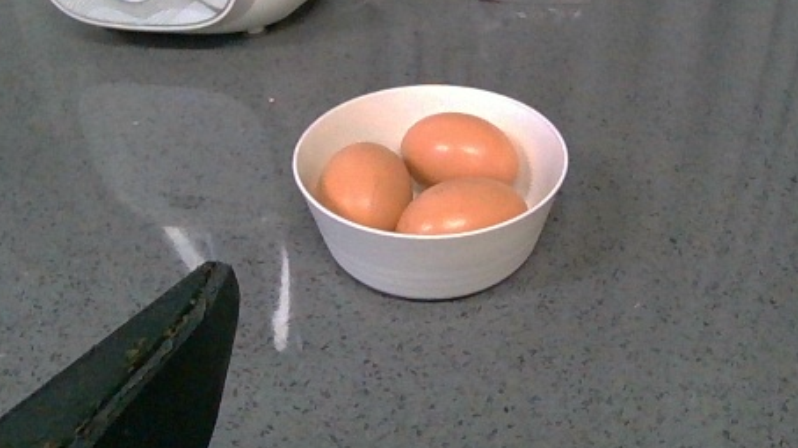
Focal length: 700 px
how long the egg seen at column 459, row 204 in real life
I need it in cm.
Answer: Around 4.9cm, longest side.
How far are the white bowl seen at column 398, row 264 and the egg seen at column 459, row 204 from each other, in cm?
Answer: Roughly 3.3cm.
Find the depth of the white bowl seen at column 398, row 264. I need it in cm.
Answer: The white bowl seen at column 398, row 264 sits about 26.7cm away.
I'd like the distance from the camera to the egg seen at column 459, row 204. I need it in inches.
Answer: 10.8in, roughly.
